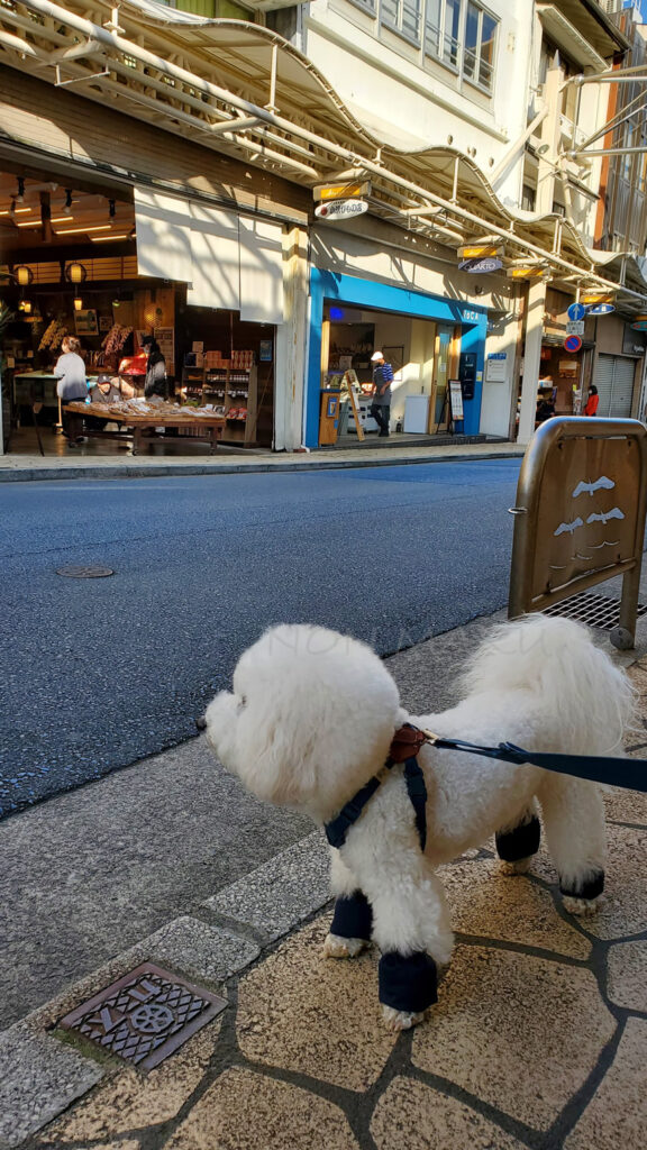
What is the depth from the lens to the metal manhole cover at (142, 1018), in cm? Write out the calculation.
Edge pixels: (58, 1027), (226, 1003)
Real size across the line of sight ~ 37.9 cm
Apparent size = sqrt((226 - 58)**2 + (1027 - 1003)**2) = 170 px
Focal length ~ 790 px
Depth = focal length * real size / apparent size = 790 * 37.9 / 170 = 176.1 cm
